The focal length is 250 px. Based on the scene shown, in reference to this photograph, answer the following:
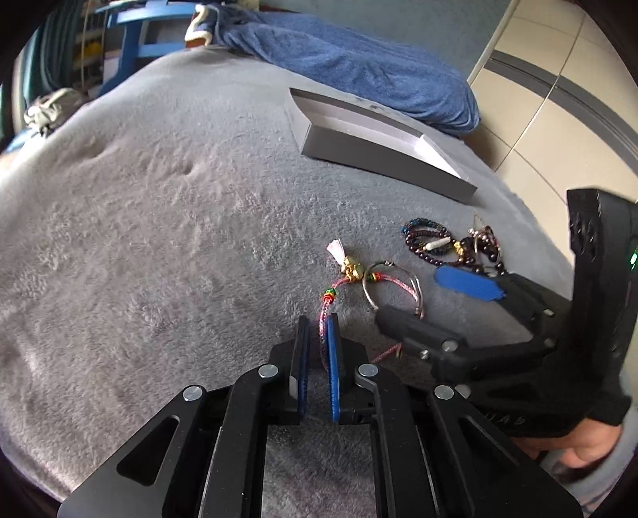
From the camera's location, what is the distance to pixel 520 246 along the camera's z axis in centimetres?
36.2

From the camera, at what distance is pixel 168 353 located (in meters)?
0.086

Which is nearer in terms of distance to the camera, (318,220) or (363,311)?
(363,311)

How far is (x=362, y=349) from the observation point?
96mm

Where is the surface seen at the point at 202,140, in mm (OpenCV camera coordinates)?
(-117, -122, 203)

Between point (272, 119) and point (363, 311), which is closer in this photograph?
point (363, 311)

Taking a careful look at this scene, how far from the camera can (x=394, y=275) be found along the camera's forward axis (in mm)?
172

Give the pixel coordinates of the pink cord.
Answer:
(322, 318)

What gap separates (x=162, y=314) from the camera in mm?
95

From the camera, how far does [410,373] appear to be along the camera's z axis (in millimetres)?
122

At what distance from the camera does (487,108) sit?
4.233 ft

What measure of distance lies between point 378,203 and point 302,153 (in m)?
0.093

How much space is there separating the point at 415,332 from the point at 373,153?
20.7 cm

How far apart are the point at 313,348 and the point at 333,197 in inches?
5.42

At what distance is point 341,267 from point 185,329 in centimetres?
9.9

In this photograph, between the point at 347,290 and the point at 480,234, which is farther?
the point at 480,234

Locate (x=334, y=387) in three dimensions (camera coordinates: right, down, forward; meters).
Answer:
(0.005, 0.041, 0.073)

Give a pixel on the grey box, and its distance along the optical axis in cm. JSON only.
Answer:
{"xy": [382, 155], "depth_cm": 25.3}

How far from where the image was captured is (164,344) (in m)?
0.088
